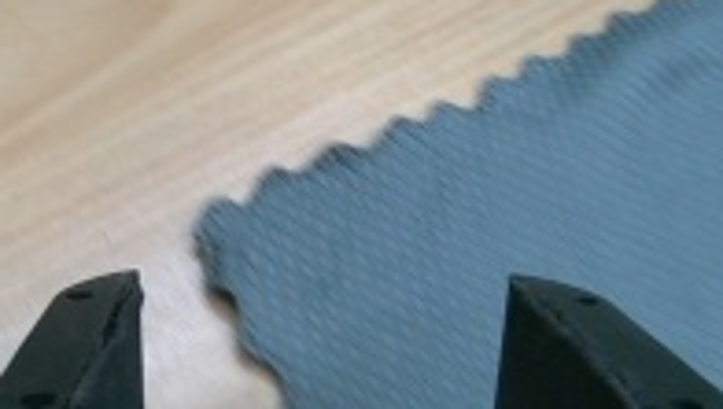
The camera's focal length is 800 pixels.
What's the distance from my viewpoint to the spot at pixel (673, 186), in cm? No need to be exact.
Approx. 17 cm.
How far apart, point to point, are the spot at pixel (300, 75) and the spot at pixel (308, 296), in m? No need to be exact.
Approx. 0.05 m.
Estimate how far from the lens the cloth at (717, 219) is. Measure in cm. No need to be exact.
Approx. 17 cm.
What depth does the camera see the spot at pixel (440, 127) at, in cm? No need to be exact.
Approx. 17 cm.
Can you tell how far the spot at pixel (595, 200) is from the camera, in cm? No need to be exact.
Approx. 17 cm.
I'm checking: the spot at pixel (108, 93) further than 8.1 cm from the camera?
Yes.
